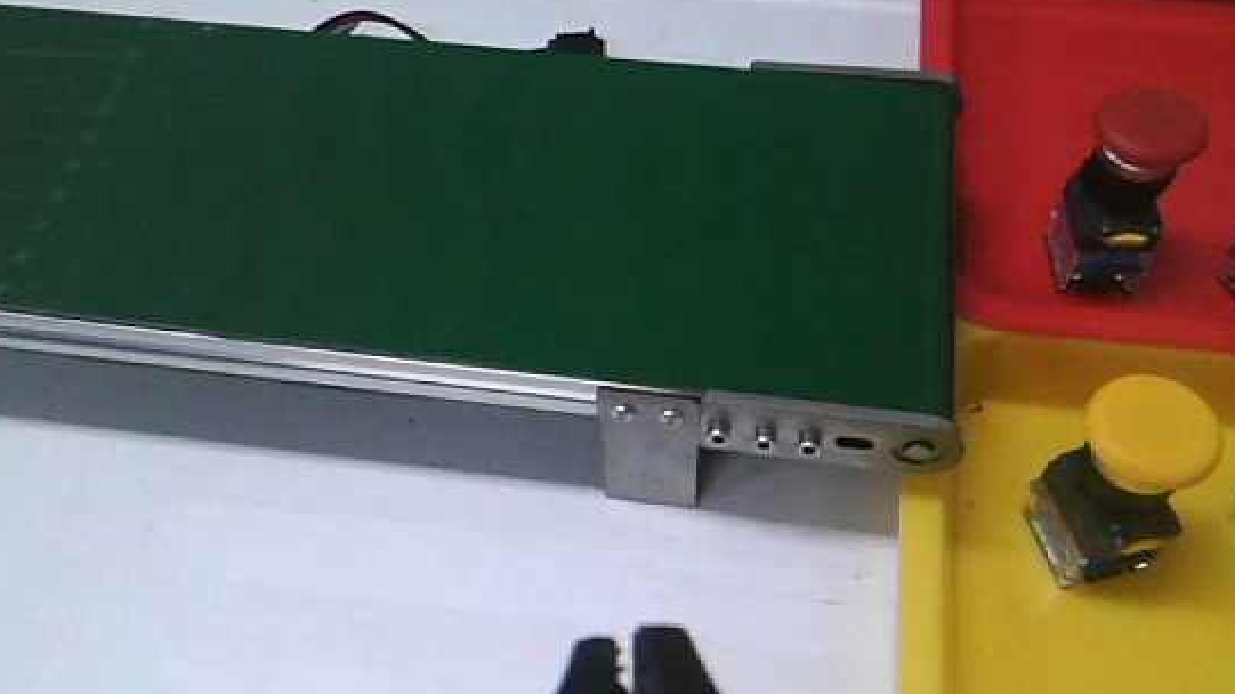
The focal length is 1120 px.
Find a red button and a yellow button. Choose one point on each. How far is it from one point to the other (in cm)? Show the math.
Red button: at (1153, 126), depth ≈ 38.9 cm
Yellow button: at (1153, 430), depth ≈ 32.3 cm
Offset across the image ≈ 10.8 cm
Depth offset = 38.9 - 32.3 = 6.6 cm
Distance = sqrt(offset across the image^2 + depth offset^2) = sqrt(10.8^2 + 6.6^2) = 12.7 cm
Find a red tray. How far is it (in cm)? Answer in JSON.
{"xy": [1055, 7], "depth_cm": 54.0}
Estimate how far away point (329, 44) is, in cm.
43.7
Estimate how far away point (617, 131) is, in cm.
40.9
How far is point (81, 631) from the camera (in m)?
0.385
